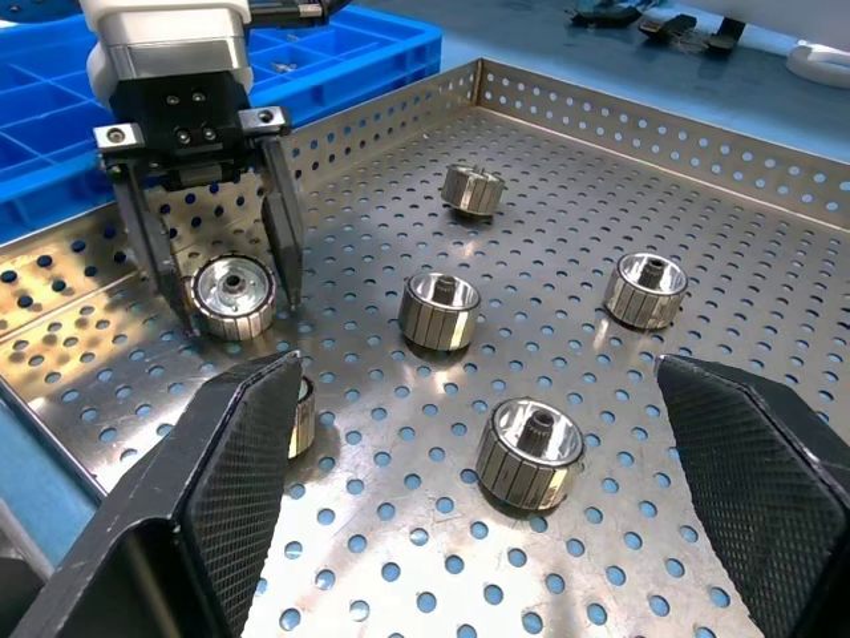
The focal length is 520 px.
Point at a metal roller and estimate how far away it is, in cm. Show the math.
Pixel: (647, 285)
Opposite edges: (634, 325), (658, 255)
Apparent size = √((658 - 634)² + (325 - 255)²) = 74 px
Physical size ≈ 3.8 cm
Depth = focal length · physical size / apparent size = 520 · 3.8 / 74 = 26.7 cm
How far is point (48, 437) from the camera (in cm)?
19.6
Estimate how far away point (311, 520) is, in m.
0.186
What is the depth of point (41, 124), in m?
0.318
